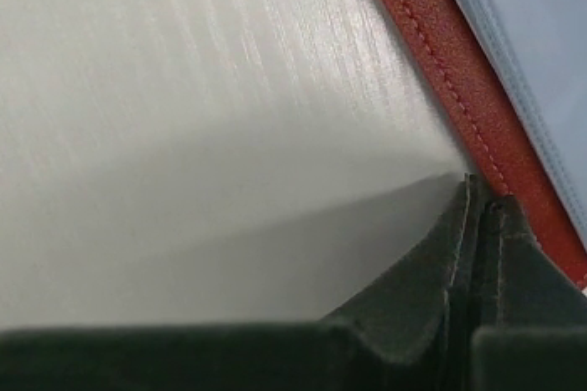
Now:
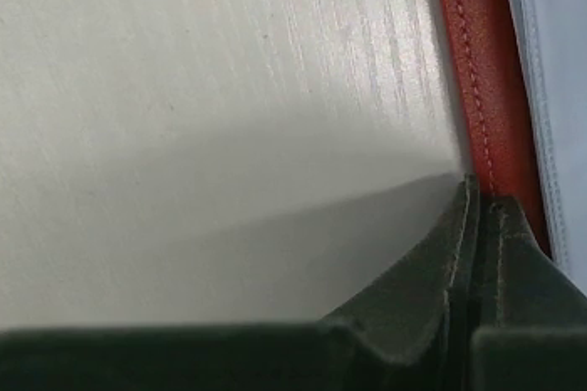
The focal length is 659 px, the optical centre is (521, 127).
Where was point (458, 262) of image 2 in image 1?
on the gripper
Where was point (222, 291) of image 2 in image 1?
[54, 264]
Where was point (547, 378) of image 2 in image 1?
on the gripper
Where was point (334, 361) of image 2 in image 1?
on the gripper
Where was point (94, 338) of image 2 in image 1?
on the gripper
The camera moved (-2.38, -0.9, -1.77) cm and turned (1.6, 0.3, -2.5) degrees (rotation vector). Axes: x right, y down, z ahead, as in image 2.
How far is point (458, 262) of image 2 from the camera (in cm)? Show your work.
Same point in image 1: it moves with the camera, so can't triangulate
Estimated depth ≈ 10.0 cm
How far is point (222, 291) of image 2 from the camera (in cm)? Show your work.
Same point in image 1: (54, 264)
Lens distortion: too large to triangulate
Estimated depth ≈ 13.1 cm
